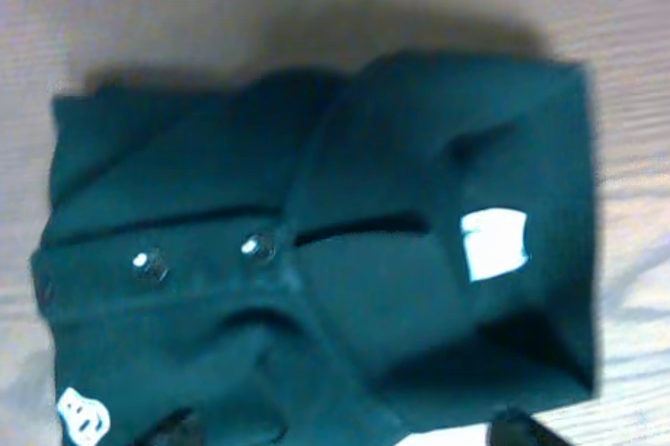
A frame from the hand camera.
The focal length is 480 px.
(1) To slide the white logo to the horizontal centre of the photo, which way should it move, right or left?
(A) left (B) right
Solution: (B) right
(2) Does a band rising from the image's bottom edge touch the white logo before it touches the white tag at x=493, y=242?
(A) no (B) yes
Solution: (B) yes
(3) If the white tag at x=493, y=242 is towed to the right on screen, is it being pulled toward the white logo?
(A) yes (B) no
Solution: (B) no
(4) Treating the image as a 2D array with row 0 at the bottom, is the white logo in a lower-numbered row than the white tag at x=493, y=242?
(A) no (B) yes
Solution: (B) yes
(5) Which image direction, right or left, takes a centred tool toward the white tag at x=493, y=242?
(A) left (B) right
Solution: (B) right
